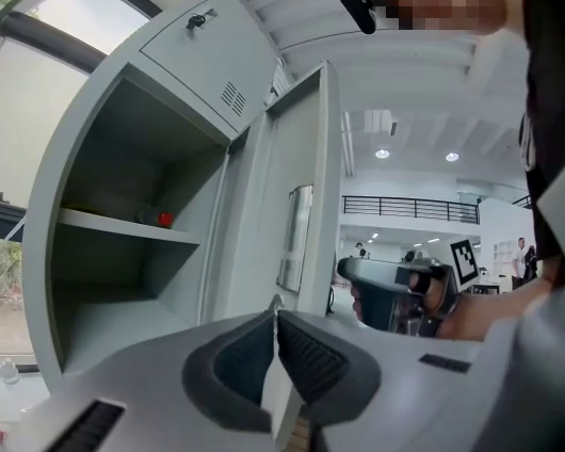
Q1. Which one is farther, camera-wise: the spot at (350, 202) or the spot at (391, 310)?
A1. My answer is the spot at (350, 202).

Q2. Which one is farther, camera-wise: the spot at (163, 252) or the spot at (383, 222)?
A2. My answer is the spot at (383, 222).

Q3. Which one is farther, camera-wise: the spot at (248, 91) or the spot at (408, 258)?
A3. My answer is the spot at (248, 91).

